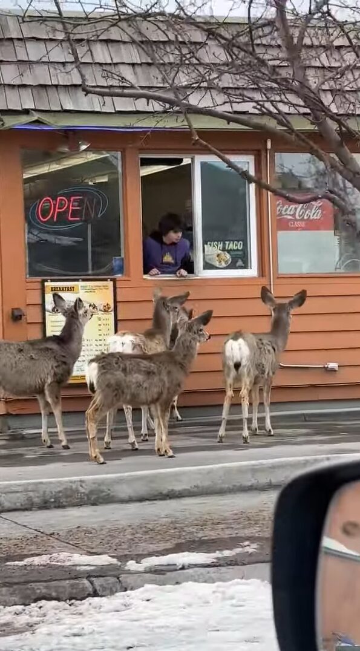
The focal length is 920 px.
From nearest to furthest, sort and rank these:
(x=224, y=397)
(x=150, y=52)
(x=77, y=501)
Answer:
1. (x=77, y=501)
2. (x=150, y=52)
3. (x=224, y=397)

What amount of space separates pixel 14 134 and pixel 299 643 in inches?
402

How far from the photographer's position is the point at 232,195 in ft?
41.2

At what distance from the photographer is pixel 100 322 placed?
11891mm

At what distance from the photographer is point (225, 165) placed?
12422mm

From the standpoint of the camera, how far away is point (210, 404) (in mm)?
12375

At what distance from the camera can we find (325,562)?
82.5 inches

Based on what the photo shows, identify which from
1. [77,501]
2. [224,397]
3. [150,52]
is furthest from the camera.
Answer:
[224,397]

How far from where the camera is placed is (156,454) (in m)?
9.60

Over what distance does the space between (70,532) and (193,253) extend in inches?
243

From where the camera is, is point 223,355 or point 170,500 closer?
point 170,500

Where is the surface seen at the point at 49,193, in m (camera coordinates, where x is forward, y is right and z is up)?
(11.83, -1.67, 1.70)

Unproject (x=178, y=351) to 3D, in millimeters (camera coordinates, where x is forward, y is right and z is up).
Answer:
(9820, -19, -281)

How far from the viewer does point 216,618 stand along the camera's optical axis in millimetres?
4934

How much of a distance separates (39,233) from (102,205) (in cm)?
92

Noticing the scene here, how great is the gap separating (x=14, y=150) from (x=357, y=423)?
18.5 ft

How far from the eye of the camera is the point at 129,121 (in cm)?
1131

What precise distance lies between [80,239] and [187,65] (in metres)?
3.12

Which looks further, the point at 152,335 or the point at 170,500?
the point at 152,335

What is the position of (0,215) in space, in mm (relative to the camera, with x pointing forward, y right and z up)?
(11461, -2230, 1367)

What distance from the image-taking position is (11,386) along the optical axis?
10.5m

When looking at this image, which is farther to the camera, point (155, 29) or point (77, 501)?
point (155, 29)

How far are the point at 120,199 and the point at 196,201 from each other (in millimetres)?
1042
